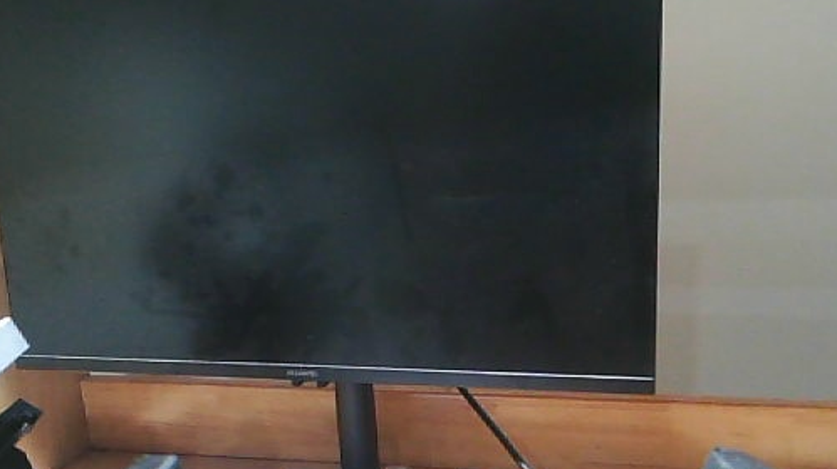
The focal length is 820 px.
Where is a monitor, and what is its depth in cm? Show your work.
Pixel: (361, 166)
Edges: (5, 258), (656, 193)
Size in pixels = sqrt((656 - 5)^2 + (258 - 193)^2) = 654 px
Real size ≈ 53.9 cm
Distance = focal length * real size / size in pixels = 820 * 53.9 / 654 = 67.6 cm
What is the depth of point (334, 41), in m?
0.602
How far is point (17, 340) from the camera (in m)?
0.518
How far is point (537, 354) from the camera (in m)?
0.614
